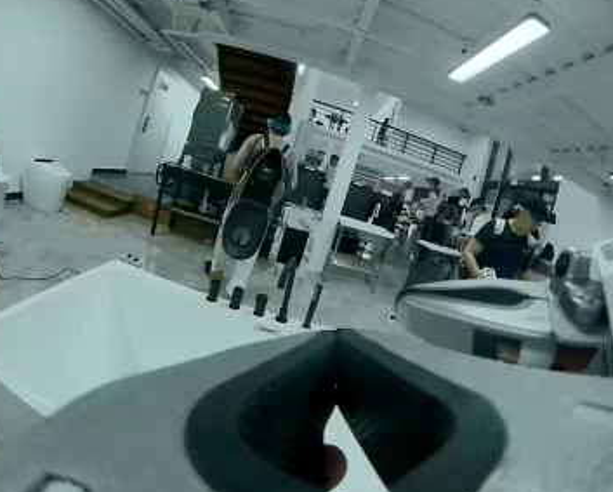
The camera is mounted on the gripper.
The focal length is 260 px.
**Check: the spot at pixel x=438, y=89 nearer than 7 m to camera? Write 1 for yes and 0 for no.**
1

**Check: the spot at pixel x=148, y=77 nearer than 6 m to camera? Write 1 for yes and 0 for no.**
1

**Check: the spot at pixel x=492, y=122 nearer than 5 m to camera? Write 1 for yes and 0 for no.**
1

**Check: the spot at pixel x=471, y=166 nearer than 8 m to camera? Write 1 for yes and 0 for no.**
1

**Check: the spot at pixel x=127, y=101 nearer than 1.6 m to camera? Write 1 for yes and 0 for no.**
0

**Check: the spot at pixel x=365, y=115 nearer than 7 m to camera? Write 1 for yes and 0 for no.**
1

